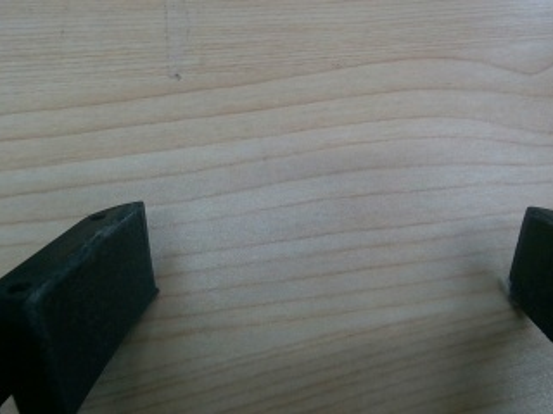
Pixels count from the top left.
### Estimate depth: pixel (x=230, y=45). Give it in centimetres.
About 13.5 centimetres

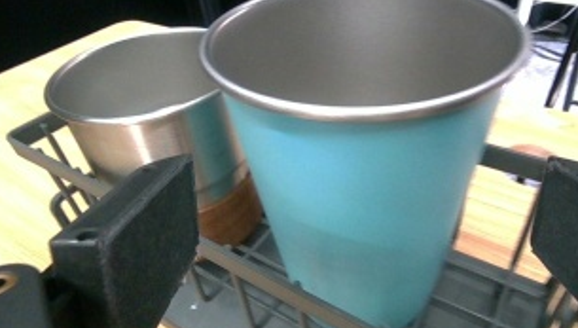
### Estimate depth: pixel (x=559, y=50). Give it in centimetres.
About 159.4 centimetres

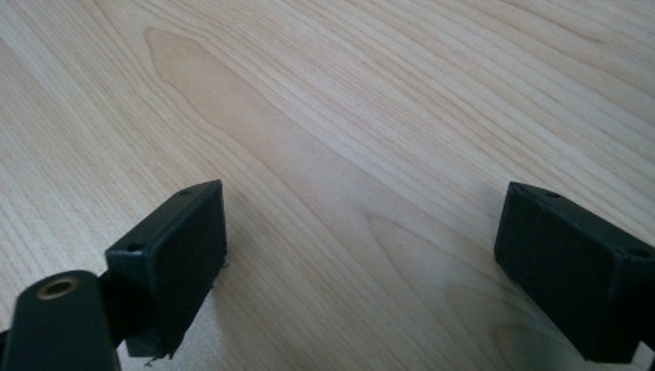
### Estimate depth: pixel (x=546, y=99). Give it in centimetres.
About 12.9 centimetres

